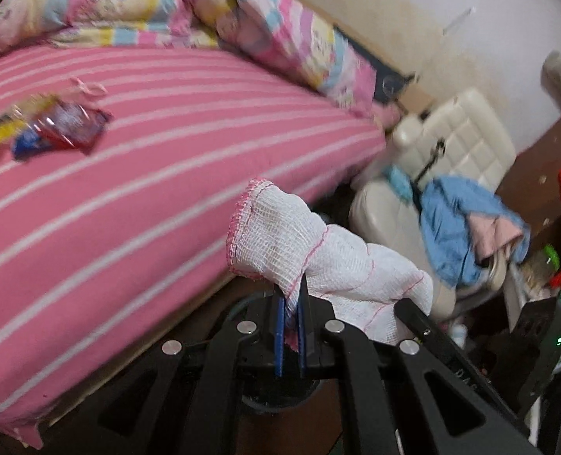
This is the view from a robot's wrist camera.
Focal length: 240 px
I'm checking: the spot at (251, 162) further than 280 millimeters from the camera? (yes/no)
Answer:
Yes.
Report the depth value at the spot at (274, 176). Use millimeters.
Answer:
422 millimeters.
Could you estimate how far the spot at (173, 353) is from the camera in millimeters?
Answer:
63 millimeters.
